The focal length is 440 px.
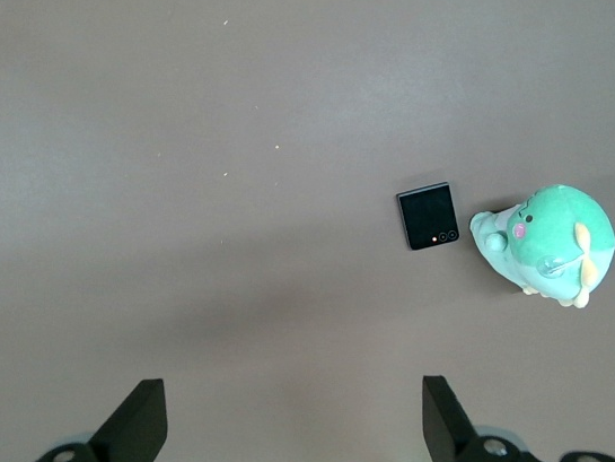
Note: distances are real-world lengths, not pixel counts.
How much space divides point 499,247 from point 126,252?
20.22 inches

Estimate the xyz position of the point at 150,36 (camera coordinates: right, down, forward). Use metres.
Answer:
(-0.212, -0.264, 0.594)

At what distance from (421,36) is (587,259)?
0.34m

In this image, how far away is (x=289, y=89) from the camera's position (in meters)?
0.59

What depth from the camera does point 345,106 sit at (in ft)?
1.94

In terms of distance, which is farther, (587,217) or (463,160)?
(463,160)

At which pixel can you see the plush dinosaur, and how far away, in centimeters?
(553,242), 43.7 centimeters

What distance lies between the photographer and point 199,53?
59.3 centimetres

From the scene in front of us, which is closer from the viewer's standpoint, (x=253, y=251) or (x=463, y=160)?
(x=463, y=160)

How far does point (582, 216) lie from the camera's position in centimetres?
42.9

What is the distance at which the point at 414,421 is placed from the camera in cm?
66.3

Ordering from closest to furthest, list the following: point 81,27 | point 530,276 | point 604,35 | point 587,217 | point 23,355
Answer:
point 587,217 < point 530,276 < point 604,35 < point 81,27 < point 23,355

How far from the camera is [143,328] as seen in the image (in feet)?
2.19

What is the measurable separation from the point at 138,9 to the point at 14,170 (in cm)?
29.1

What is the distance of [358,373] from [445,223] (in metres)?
0.26

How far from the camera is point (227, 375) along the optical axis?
0.67 metres

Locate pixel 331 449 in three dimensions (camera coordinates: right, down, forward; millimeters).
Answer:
(37, 340, 680)

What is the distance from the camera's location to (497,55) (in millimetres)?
564
